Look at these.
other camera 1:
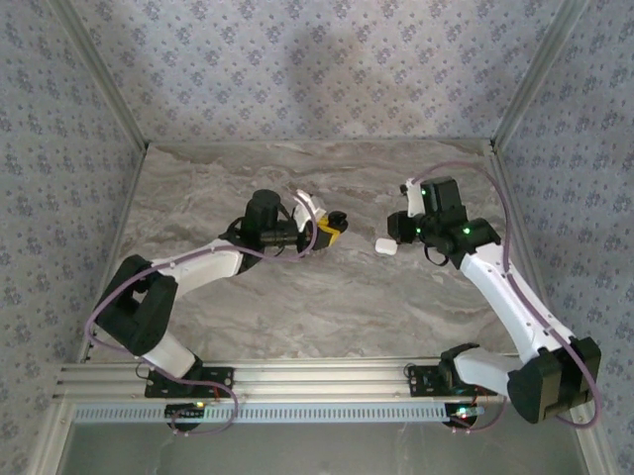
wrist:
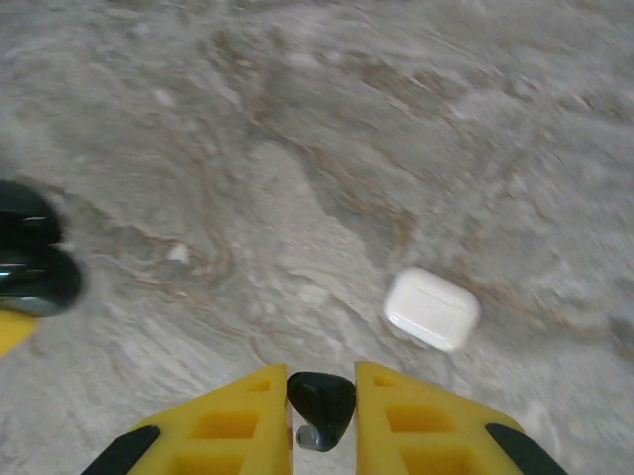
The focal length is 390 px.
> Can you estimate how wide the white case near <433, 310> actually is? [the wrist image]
59 mm
